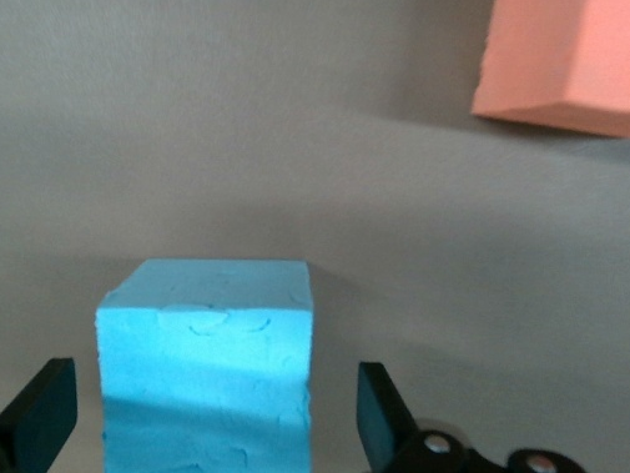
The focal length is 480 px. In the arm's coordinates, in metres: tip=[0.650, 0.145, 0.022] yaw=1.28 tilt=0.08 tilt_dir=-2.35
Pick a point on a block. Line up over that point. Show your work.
Block: at (206, 370)
Going straight down, the gripper lands at: (220, 372)
Offset right in the picture ~ 0.000 m
Offset up in the picture ~ 0.015 m
Picture right, in the arm's axes = (cos(yaw), sin(yaw)) = (cos(1.28), sin(1.28)) = (0.287, 0.958)
Picture up, in the arm's axes = (-sin(yaw), cos(yaw)) = (-0.958, 0.287)
Move = offset right * picture right + offset up * picture up = 0.000 * (0.287, 0.958) + 0.015 * (-0.958, 0.287) = (-0.014, 0.004) m
Target = tip + move = (0.650, 0.145) + (-0.014, 0.004) = (0.636, 0.149) m
Distance to move = sqrt((-0.014)**2 + 0.004**2) = 0.015 m
Lined up before moving (within 0.02 m)? 0.015 < 0.02, so yes
